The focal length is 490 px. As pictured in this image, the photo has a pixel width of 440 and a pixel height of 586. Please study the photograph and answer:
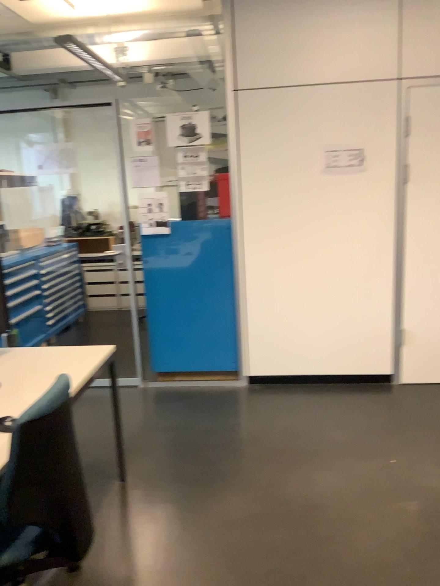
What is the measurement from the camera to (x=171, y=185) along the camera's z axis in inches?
135

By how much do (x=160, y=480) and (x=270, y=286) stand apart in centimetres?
158

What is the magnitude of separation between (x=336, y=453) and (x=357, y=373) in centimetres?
107

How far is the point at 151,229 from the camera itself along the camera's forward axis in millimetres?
3537

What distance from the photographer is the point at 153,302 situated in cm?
365

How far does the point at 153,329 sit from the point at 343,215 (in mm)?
1611

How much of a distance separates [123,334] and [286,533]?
305 centimetres

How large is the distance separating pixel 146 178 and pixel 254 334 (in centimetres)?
136

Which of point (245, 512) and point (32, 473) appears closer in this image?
point (32, 473)

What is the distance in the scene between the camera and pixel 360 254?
3.42 m

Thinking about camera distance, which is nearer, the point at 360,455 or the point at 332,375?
the point at 360,455

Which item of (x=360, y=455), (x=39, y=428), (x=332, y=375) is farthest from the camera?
(x=332, y=375)

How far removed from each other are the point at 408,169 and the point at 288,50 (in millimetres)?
1104

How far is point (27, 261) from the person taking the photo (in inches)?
179

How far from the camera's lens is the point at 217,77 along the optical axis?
3812 millimetres

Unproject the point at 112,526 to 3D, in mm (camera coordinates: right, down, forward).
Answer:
(-484, 1050, 2184)

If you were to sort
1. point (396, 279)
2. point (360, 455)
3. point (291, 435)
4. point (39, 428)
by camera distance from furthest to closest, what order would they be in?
point (396, 279) > point (291, 435) > point (360, 455) > point (39, 428)

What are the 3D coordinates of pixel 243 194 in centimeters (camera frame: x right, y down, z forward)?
(15, -67, 339)

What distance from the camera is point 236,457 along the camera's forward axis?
2684 millimetres

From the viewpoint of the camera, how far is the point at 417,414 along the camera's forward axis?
3.08 metres

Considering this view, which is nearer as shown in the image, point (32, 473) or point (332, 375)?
point (32, 473)

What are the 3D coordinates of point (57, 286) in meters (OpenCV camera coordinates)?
(-1.65, -0.05, 4.94)

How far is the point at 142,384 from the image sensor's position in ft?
12.4
